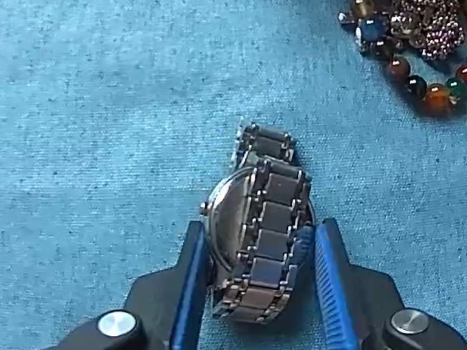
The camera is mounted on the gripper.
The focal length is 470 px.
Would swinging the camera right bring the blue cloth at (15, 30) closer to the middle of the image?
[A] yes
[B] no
[B]
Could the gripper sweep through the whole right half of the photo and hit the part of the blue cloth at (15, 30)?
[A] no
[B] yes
[A]
